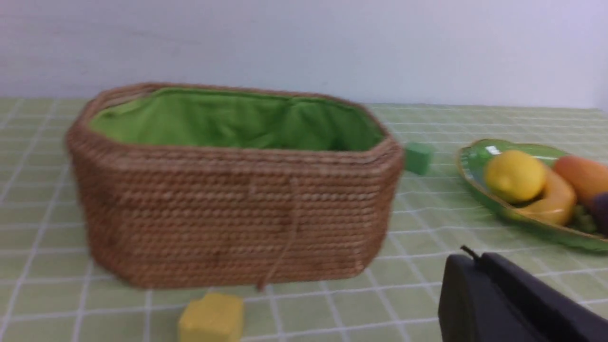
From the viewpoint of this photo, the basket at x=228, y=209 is 304 millimeters away.
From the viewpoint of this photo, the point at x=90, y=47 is 672 millimeters away.
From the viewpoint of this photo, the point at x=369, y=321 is 350 millimeters away.
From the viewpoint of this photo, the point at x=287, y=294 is 358 millimeters away.
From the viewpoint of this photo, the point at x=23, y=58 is 650 millimeters away.
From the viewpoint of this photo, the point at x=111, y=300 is 319 millimeters away.
